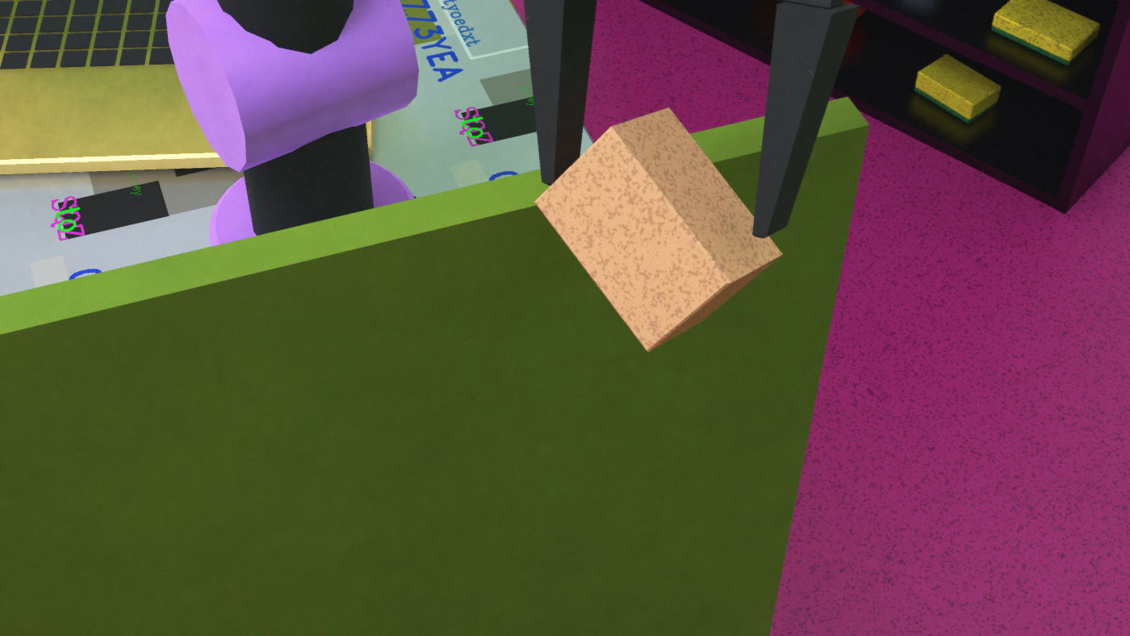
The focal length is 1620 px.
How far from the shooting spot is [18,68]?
1049 millimetres

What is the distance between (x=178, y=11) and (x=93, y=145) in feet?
0.720

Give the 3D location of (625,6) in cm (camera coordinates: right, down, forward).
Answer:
(9.1, -46.6, 242.3)

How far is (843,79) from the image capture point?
2.282 m

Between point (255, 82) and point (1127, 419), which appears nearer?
point (255, 82)

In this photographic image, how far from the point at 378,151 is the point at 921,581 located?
945 millimetres

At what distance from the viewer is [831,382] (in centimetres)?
191.6

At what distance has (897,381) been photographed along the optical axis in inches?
75.52

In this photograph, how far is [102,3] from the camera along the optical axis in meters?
1.098

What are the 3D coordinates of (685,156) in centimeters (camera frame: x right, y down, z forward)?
(4.2, -5.6, 56.4)

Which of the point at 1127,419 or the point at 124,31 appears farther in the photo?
the point at 1127,419

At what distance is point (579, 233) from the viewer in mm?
560

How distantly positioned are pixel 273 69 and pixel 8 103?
313mm

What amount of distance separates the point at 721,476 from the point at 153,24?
51.5 centimetres

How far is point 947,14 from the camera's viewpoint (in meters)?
2.118

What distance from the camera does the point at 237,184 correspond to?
94.2 cm

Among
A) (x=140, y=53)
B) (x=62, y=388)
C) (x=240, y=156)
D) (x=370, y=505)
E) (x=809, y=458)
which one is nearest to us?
(x=62, y=388)
